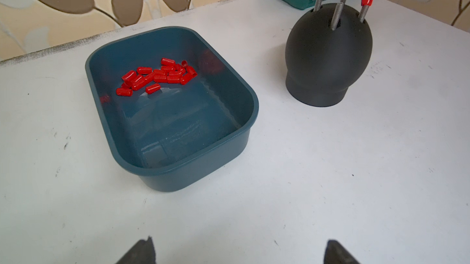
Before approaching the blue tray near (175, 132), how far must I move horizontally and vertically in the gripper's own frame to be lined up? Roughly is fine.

Left: 0.09 m, down: 0.05 m

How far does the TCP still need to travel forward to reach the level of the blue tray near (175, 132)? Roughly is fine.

0.21 m

